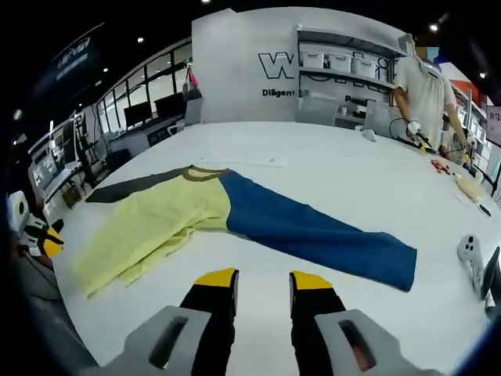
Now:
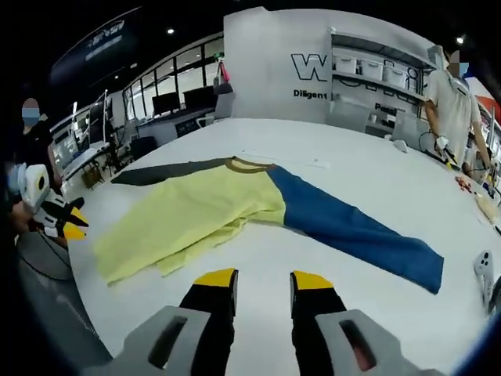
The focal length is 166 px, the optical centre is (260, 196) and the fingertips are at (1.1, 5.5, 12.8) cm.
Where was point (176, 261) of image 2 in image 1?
[135, 271]
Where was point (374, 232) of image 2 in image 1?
[329, 230]
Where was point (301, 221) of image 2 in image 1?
[246, 225]
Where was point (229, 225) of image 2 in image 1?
[177, 234]
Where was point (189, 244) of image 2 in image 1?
[146, 255]
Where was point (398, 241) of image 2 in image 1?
[358, 238]
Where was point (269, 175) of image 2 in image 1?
[221, 180]
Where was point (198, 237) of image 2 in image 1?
[152, 248]
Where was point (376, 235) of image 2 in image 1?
[331, 233]
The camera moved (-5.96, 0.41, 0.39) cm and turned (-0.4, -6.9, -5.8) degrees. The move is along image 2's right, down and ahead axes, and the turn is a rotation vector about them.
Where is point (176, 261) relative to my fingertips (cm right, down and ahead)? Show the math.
Same point in image 1: (135, 271)
Lens distortion: too large to triangulate
Depth by eye ≈ 19.8 cm
Right of the camera ≈ -11.8 cm
Down from the camera ≈ 9.1 cm
From the fingertips = (right, down, depth) − fingertips = (-11.8, 9.1, 19.8) − (1.1, 5.5, 12.8) = (-12.9, 3.6, 7.0) cm
Would the fingertips close on that exact spot? no
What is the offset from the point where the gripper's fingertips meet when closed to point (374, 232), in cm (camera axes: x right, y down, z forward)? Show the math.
Same point in image 1: (329, 230)
Lens distortion: too large to triangulate
Depth by eye ≈ 21.5 cm
Right of the camera ≈ 18.3 cm
Down from the camera ≈ 5.8 cm
From the fingertips = (right, down, depth) − fingertips = (18.3, 5.8, 21.5) − (1.1, 5.5, 12.8) = (17.2, 0.3, 8.7) cm
Would the fingertips close on that exact spot? no
